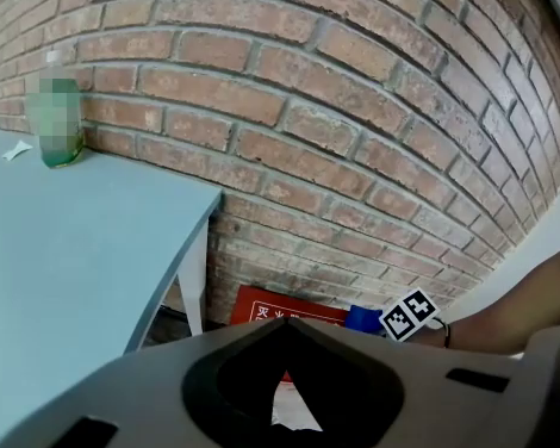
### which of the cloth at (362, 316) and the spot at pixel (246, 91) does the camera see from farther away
the cloth at (362, 316)

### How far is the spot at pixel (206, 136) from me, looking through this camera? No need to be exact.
263 mm

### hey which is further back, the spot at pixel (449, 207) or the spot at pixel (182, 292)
the spot at pixel (182, 292)

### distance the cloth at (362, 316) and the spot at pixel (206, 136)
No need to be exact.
519 mm

